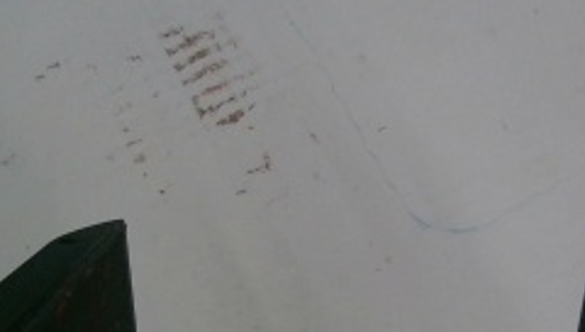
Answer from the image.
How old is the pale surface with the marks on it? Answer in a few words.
Can't tell from the photo

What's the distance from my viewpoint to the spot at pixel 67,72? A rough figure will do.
about 31cm

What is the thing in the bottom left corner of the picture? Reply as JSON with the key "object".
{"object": "dark, angular object, possibly a gripper finger"}

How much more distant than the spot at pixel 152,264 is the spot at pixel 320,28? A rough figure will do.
about 7cm

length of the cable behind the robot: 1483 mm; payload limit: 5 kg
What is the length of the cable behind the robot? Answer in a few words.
1483 mm

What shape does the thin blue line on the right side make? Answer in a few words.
A curve, like a hook

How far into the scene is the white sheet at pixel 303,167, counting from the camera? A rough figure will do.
about 30cm

